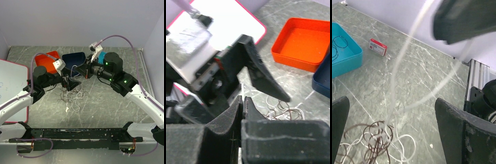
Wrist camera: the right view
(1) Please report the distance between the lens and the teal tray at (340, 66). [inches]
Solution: 16.4 in
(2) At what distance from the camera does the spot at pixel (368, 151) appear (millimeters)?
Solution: 339 mm
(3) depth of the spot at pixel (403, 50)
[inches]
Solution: 24.4 in
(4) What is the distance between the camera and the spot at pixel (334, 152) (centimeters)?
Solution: 10.9 cm
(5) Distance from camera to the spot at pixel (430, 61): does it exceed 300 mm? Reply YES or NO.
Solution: YES
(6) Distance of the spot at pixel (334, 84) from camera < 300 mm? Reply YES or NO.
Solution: NO
